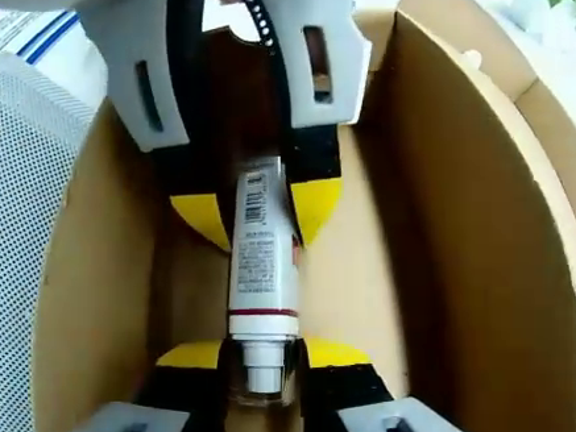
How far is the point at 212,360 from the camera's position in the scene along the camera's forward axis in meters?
0.084

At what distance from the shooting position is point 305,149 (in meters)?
0.097

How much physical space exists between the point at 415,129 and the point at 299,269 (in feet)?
0.320

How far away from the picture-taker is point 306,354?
92mm

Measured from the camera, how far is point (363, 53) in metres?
0.073

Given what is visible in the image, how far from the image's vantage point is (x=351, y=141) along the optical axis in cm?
17.8

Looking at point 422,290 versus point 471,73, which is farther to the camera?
point 422,290

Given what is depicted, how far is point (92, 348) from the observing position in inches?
3.04

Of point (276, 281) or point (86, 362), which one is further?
point (276, 281)

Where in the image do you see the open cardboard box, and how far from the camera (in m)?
[471, 236], 0.098 m

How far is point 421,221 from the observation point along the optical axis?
0.466 ft

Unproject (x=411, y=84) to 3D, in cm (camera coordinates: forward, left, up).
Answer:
(12.4, -6.6, 6.8)

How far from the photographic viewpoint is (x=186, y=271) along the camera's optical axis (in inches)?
5.86

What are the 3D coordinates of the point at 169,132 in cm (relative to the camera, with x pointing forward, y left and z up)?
(8.9, 4.2, 3.0)

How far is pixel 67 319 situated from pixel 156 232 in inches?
3.25

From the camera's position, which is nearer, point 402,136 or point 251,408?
point 251,408

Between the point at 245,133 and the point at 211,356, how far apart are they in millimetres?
142

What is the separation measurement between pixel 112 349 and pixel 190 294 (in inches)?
2.30
